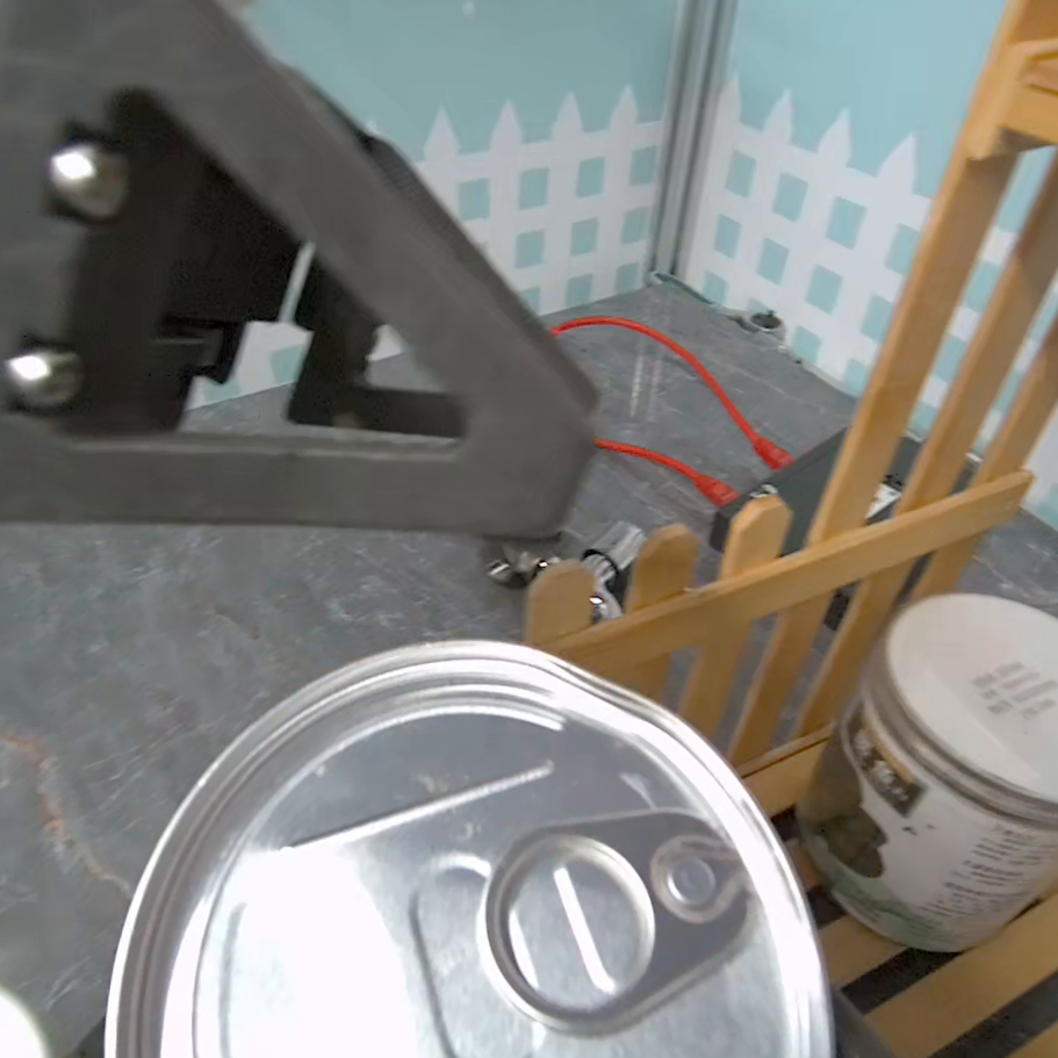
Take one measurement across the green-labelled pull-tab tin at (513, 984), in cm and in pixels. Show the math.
True size ≈ 7.2 cm
Opposite edges: (109, 984), (827, 984)
Size in pixels = 827 − 109 = 718 px
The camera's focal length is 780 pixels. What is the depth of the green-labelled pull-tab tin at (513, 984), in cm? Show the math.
Distance = focal length × true size ÷ size in pixels = 780 × 7.2 ÷ 718 = 7.8 cm
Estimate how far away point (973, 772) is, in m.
0.240
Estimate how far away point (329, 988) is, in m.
0.079
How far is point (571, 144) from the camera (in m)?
0.683
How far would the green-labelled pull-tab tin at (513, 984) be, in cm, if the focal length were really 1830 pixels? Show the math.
Distance = focal length × true size ÷ size in pixels = 1830 × 7.2 ÷ 718 = 18.4 cm
